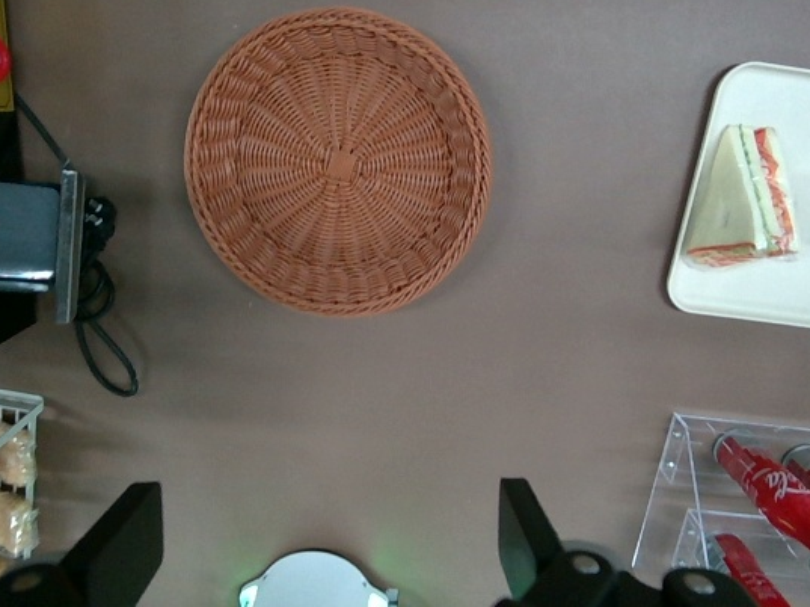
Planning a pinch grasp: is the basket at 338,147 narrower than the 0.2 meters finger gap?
no

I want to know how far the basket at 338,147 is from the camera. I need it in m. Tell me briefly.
It's roughly 0.592 meters from the lens.

